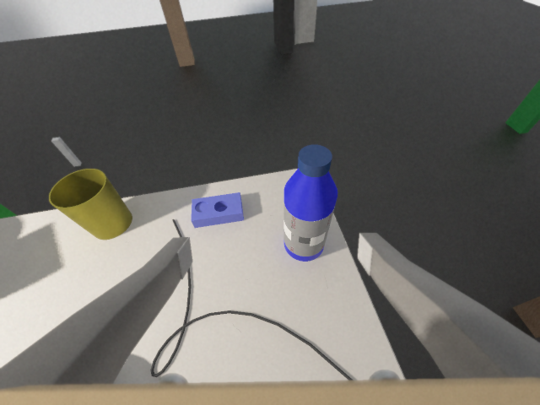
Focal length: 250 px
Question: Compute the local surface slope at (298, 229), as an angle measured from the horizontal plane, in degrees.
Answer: 90

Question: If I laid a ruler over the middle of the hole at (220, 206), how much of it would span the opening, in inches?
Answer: 0.8

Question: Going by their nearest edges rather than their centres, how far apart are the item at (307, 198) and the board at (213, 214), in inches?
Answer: 2.7

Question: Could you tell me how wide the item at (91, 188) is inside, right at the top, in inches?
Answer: 2.6

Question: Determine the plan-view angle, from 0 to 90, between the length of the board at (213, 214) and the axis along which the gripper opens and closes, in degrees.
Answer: 8

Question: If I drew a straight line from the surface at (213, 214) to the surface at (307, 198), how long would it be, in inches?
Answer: 6.8

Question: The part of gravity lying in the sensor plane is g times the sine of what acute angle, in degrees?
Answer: 38

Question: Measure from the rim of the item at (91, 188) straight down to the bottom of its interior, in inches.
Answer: 3.1

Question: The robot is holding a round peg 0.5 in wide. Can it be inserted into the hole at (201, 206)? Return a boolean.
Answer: true

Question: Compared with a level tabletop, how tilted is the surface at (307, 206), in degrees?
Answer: 65

